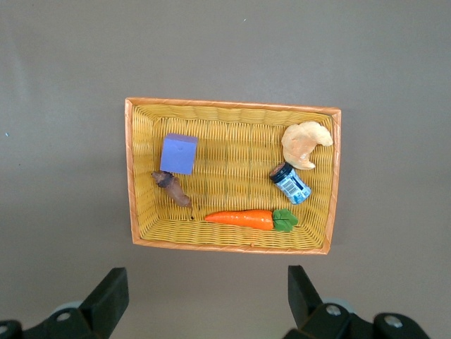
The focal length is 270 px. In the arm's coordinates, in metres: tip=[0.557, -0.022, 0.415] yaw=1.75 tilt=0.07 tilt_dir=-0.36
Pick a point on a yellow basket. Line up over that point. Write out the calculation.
Yellow basket: pixel (240, 134)
Spot straight below the gripper: (226, 164)
Error right in the picture ~ 0.028 m
Error up in the picture ~ 0.062 m
Picture right, in the arm's axes = (cos(yaw), sin(yaw)) = (cos(1.75), sin(1.75)) = (-0.178, 0.984)
Picture up, in the arm's axes = (-sin(yaw), cos(yaw)) = (-0.984, -0.178)
Move = error right * picture right + error up * picture up = 0.028 * (-0.178, 0.984) + 0.062 * (-0.984, -0.178) = (-0.066, 0.017) m
Target = tip + move = (0.557, -0.022) + (-0.066, 0.017) = (0.491, -0.005) m
Distance to move = sqrt((-0.066)**2 + 0.017**2) = 0.068 m
Lined up already (within 0.02 m)? 0.068 >= 0.02, so no
